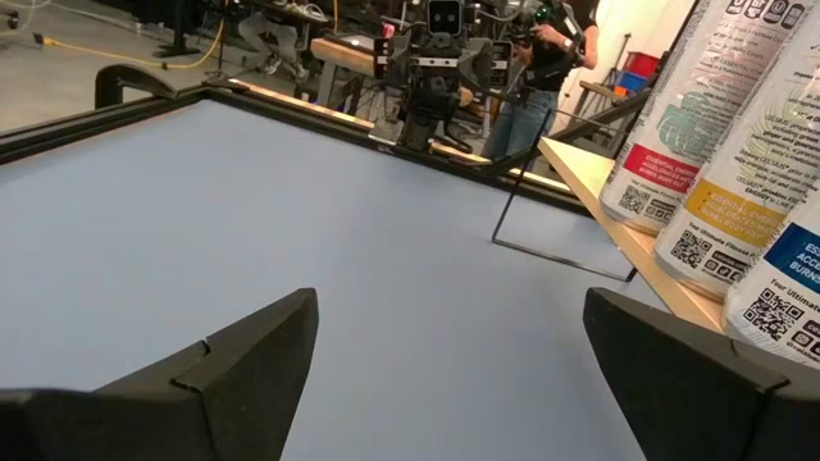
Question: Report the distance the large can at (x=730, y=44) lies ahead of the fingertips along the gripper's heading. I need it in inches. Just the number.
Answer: 5.9

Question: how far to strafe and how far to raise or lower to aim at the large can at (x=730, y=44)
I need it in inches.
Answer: right 6.4 / up 3.0

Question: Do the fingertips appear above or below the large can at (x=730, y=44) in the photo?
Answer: below

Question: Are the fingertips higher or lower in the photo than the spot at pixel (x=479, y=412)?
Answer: higher

